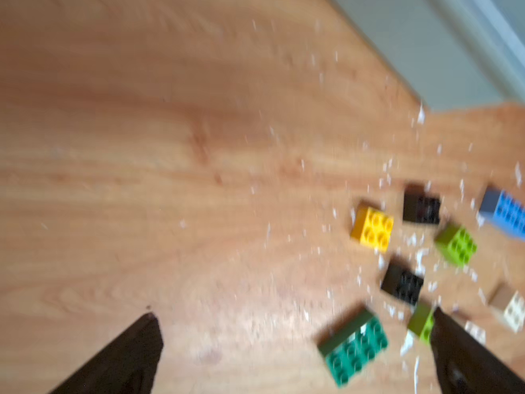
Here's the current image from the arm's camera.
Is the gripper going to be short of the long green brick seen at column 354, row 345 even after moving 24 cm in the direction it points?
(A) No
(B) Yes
(A)
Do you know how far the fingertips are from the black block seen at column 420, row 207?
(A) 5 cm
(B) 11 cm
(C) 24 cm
(C)
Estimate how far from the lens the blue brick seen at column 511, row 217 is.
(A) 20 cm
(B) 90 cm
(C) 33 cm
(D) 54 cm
(C)
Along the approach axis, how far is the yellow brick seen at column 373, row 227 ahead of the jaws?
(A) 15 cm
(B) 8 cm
(A)
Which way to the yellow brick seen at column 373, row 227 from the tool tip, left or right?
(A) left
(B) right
(B)
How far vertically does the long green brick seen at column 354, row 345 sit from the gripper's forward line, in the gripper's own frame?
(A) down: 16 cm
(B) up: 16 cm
(A)
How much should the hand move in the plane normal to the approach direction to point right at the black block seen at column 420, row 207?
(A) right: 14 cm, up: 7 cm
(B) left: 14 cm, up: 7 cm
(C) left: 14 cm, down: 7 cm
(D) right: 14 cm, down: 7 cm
(D)
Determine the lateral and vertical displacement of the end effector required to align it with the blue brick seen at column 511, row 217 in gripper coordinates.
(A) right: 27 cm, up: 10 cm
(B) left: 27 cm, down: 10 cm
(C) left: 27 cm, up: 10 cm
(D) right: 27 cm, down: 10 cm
(D)
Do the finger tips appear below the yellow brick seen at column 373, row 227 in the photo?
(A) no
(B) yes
(B)
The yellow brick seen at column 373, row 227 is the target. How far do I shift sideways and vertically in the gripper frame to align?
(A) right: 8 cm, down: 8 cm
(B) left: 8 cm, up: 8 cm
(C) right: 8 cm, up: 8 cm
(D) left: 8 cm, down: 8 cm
(A)
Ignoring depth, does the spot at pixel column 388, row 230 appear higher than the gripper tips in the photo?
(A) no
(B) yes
(B)
